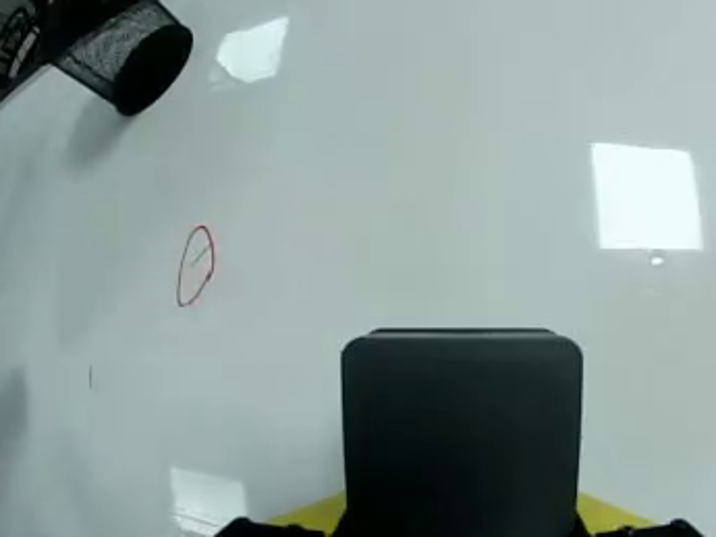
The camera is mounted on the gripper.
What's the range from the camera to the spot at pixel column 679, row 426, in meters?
I'd say 0.148m.
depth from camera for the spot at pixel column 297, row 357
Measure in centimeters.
Maybe 21.2cm.
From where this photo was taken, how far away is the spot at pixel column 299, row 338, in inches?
Looks like 8.4in.
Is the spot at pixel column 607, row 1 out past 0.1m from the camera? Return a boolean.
true
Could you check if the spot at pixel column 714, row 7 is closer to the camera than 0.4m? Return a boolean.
true
